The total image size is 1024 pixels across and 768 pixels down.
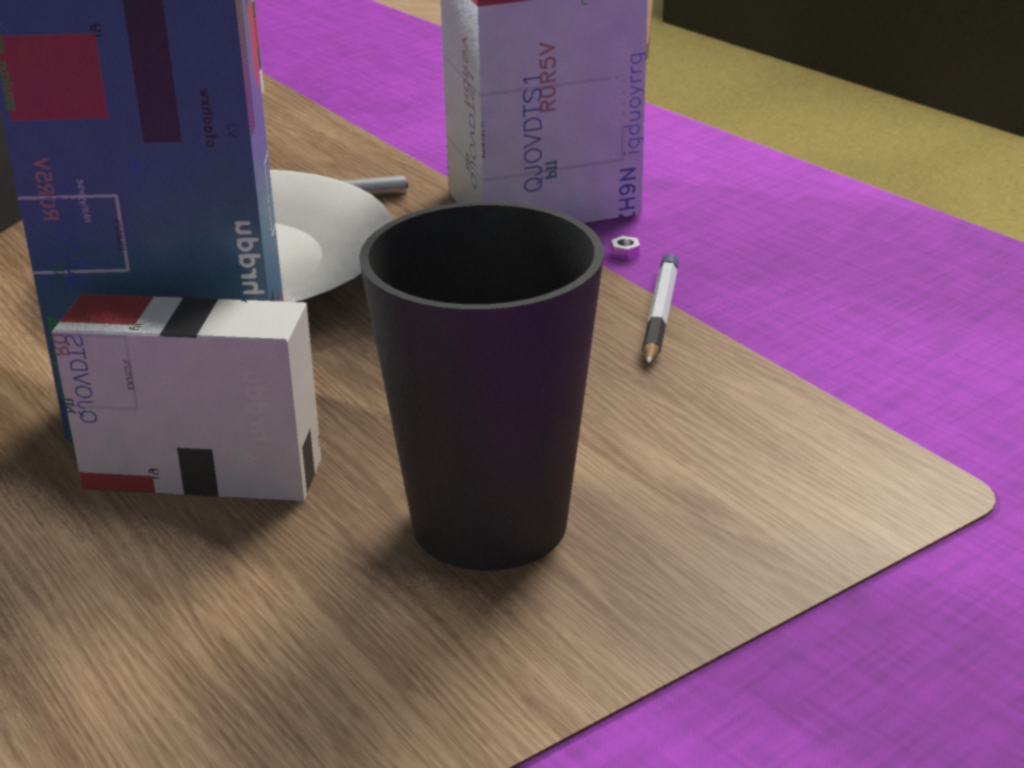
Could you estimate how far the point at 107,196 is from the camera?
56.7 cm

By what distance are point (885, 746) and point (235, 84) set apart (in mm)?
314

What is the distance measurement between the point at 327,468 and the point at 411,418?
0.319 ft

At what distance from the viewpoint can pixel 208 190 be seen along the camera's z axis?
1.861ft

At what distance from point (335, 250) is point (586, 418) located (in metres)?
0.187

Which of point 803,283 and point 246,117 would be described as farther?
point 803,283

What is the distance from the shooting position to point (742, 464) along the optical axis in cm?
59.9

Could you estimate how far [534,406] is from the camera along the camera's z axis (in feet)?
1.657

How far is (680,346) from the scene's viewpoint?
68.0cm

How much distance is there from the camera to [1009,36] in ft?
8.546

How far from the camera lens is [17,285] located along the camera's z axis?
0.743m

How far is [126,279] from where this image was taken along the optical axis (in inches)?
23.03

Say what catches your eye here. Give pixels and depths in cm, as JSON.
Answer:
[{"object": "box", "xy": [190, 395], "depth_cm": 56.3}, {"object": "nut", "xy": [625, 248], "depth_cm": 75.4}]

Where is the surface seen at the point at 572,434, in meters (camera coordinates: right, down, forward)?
(0.021, 0.017, 0.530)

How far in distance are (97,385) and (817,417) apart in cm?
28.5

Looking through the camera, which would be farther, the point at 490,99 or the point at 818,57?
the point at 818,57

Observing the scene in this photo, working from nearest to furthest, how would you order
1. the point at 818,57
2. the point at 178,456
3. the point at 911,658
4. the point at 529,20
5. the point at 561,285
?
the point at 911,658
the point at 561,285
the point at 178,456
the point at 529,20
the point at 818,57

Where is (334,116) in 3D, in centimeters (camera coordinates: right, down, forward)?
(-10.7, -16.2, 92.9)
